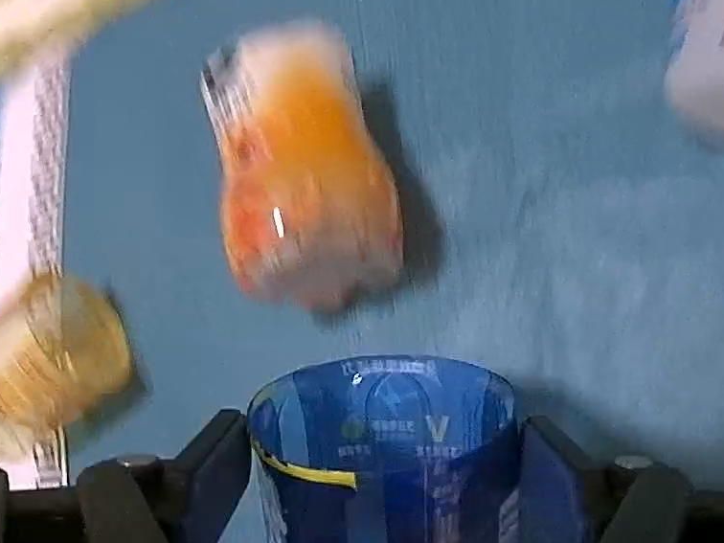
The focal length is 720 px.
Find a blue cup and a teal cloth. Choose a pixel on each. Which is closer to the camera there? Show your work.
Blue cup: at (404, 529), depth: about 11.8 cm
Teal cloth: at (723, 316), depth: about 20.4 cm
Compare the depths: 11.8 < 20.4
Closer: blue cup
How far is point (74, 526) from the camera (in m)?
0.089
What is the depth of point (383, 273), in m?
0.235
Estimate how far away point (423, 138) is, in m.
0.263
